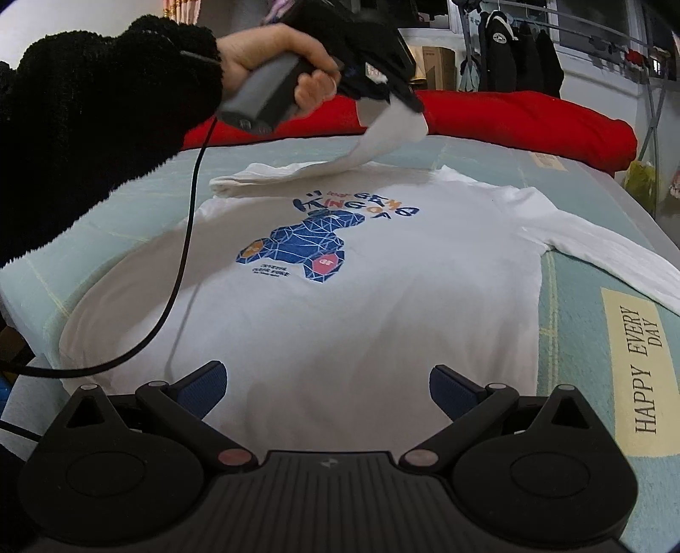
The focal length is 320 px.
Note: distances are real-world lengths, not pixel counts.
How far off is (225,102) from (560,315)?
289 millimetres

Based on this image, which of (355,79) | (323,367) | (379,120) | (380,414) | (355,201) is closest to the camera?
(380,414)

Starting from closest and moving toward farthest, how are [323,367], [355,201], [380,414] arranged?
[380,414] → [323,367] → [355,201]

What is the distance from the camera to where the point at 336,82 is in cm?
21.3

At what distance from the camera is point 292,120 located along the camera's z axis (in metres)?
0.79

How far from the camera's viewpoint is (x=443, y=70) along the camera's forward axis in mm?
1450

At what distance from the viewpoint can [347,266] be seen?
259mm

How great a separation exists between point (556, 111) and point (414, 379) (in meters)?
0.84

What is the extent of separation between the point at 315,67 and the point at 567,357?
0.28 m

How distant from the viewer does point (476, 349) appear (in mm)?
182

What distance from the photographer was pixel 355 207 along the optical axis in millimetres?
341

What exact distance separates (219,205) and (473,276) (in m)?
0.33

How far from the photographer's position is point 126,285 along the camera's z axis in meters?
0.28

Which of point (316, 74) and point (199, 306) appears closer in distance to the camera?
point (316, 74)

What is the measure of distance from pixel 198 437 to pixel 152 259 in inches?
12.11

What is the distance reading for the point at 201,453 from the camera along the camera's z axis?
0.06 metres

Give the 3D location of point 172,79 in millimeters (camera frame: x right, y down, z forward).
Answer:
(-93, -126, 138)

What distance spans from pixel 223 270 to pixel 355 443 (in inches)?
7.60

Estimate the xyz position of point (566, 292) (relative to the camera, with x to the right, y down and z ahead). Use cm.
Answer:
(20.0, -0.1, 21.3)

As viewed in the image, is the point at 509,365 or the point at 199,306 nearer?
the point at 509,365

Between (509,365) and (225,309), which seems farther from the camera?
(225,309)

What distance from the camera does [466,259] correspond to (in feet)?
0.83

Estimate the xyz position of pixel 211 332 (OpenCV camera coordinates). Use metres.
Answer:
(-0.085, 0.028, 0.216)
